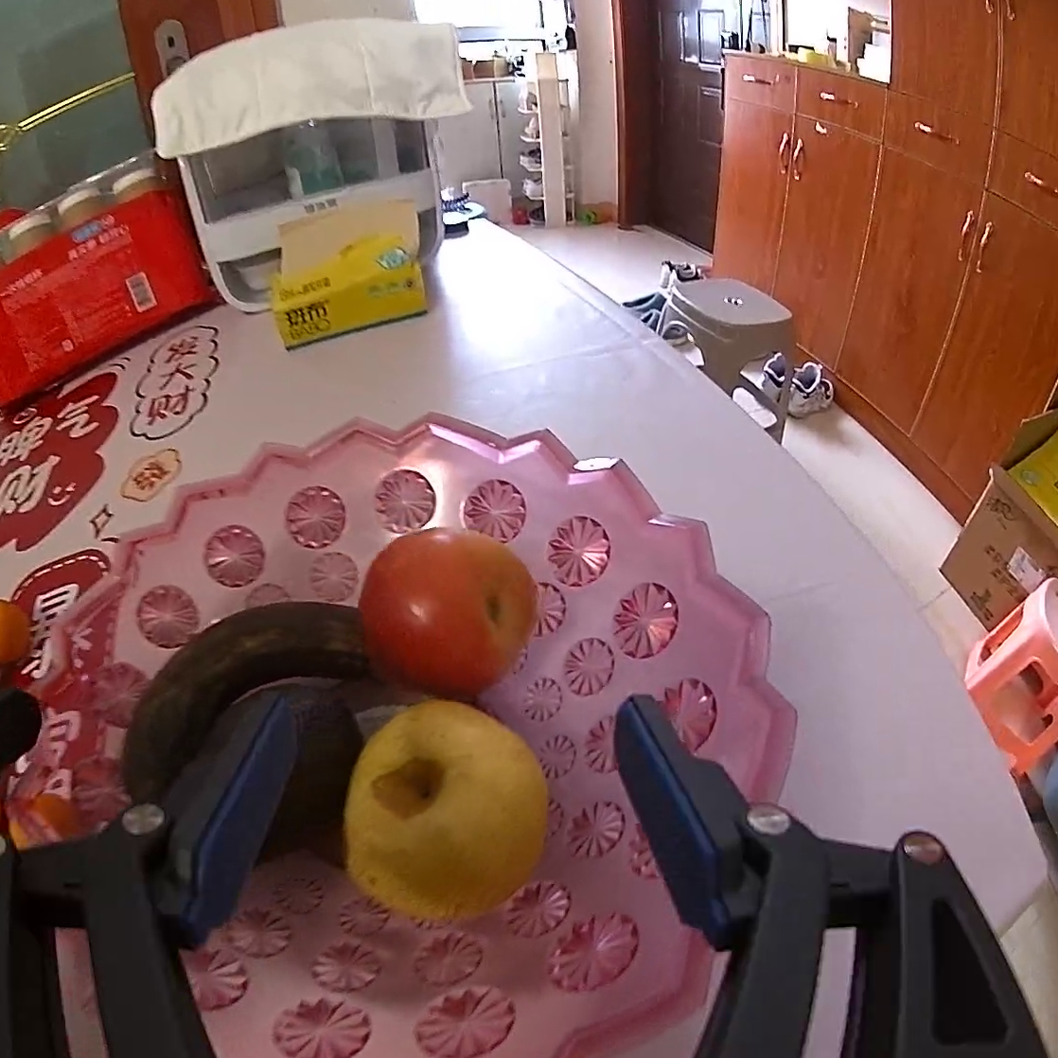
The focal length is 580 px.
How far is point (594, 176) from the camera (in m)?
2.682
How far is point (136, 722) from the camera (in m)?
0.190
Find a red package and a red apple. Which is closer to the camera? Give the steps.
Red package: pixel (122, 273), depth ≈ 50.3 cm
Red apple: pixel (449, 602), depth ≈ 20.1 cm
Depths: 20.1 < 50.3
Closer to the camera: red apple
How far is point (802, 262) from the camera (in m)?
1.424
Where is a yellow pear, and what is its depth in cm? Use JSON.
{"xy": [449, 794], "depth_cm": 15.5}
